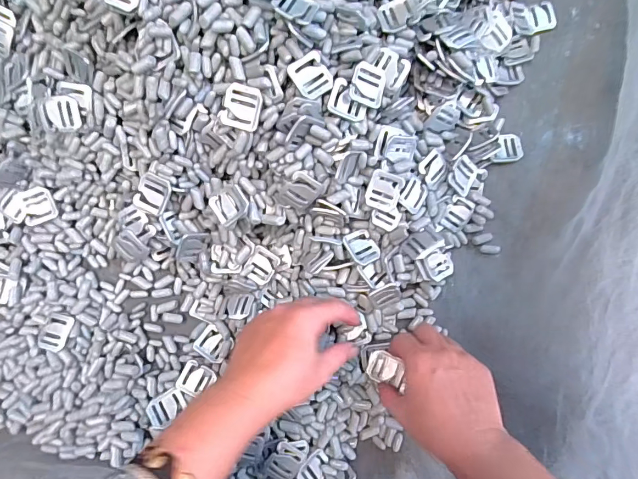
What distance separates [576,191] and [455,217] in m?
0.120

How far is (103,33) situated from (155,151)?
10.9 centimetres

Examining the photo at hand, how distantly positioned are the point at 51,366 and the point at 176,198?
0.664ft

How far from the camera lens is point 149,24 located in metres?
0.325

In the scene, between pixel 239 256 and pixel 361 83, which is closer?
pixel 361 83

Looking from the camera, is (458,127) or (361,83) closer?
(361,83)

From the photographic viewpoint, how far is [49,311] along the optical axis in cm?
41.1

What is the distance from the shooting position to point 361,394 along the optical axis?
40.5 centimetres

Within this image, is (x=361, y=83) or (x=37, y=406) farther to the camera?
(x=37, y=406)

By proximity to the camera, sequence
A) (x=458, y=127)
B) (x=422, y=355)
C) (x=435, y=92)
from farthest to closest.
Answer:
(x=458, y=127)
(x=435, y=92)
(x=422, y=355)

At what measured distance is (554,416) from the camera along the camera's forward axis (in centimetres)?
36.3

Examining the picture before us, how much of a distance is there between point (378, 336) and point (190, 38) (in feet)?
1.053

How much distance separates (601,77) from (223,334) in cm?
46.8

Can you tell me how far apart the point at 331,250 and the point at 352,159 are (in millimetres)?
89

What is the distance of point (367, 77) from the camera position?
1.153 ft

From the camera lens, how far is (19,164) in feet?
1.294

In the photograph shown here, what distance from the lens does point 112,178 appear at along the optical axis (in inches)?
15.43

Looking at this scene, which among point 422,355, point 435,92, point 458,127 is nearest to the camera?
point 422,355

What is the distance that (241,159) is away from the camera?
366 mm

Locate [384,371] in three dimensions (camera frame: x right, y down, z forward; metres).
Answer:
(0.064, 0.130, 0.406)

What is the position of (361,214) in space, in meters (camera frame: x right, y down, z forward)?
(0.040, -0.024, 0.390)

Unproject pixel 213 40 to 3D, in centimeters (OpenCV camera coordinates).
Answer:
(-8.5, -16.2, 33.3)

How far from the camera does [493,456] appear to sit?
0.948ft
